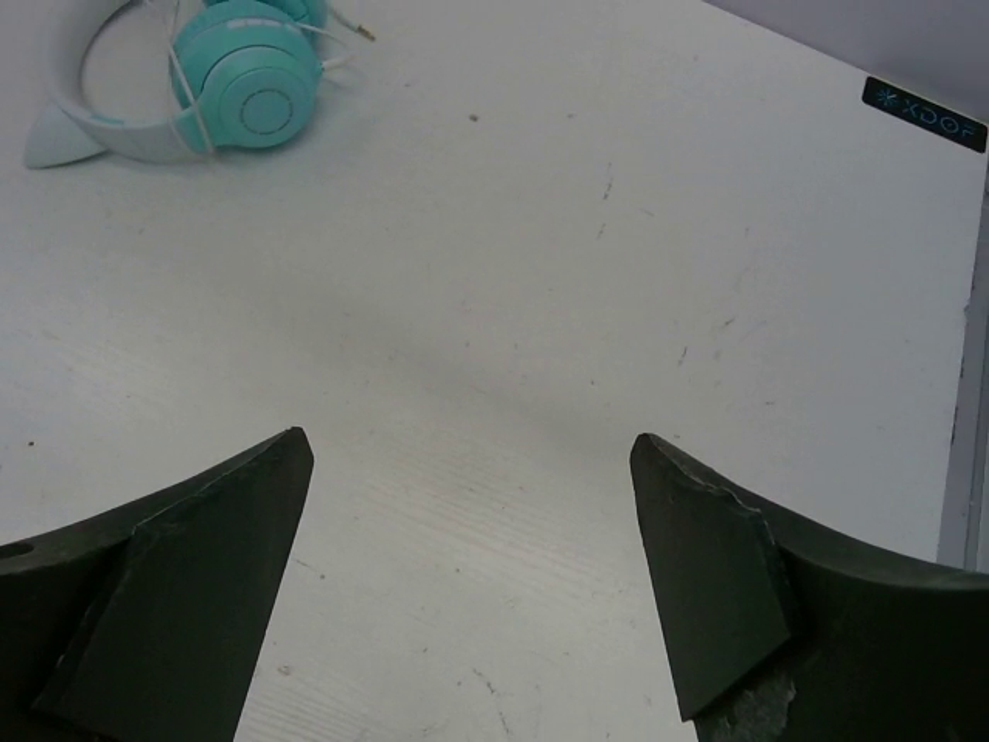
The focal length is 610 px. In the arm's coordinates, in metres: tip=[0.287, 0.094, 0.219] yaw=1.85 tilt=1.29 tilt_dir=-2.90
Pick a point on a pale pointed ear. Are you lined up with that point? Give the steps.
Pale pointed ear: pixel (56, 139)
Spot straight below the gripper: (442, 551)
Error right in the image ≈ -0.260 m
Error up in the image ≈ 0.248 m
Image right, in the arm's axes = (cos(yaw), sin(yaw)) = (cos(1.85), sin(1.85)) = (-0.276, 0.961)
Image up, in the arm's axes = (-sin(yaw), cos(yaw)) = (-0.961, -0.276)
Move = error right × image right + error up × image up = -0.260 × (-0.276, 0.961) + 0.248 × (-0.961, -0.276) = (-0.167, -0.318) m
Goal = tip + move = (0.287, 0.094) + (-0.167, -0.318) = (0.120, -0.224) m
Length of the move = √((-0.167)² + (-0.318)²) = 0.359 m
Lined up (within 0.02 m)? 0.359 ≥ 0.02, so no
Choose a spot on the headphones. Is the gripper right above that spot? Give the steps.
Headphones: pixel (244, 65)
Spot straight below the gripper: (442, 551)
Error right in the image ≈ -0.130 m
Error up in the image ≈ 0.264 m
Image right, in the arm's axes = (cos(yaw), sin(yaw)) = (cos(1.85), sin(1.85)) = (-0.276, 0.961)
Image up, in the arm's axes = (-sin(yaw), cos(yaw)) = (-0.961, -0.276)
Move = error right × image right + error up × image up = -0.130 × (-0.276, 0.961) + 0.264 × (-0.961, -0.276) = (-0.218, -0.198) m
Goal = tip + move = (0.287, 0.094) + (-0.218, -0.198) = (0.069, -0.104) m
Length of the move = √((-0.218)² + (-0.198)²) = 0.294 m
Lined up (within 0.02 m)? 0.294 ≥ 0.02, so no
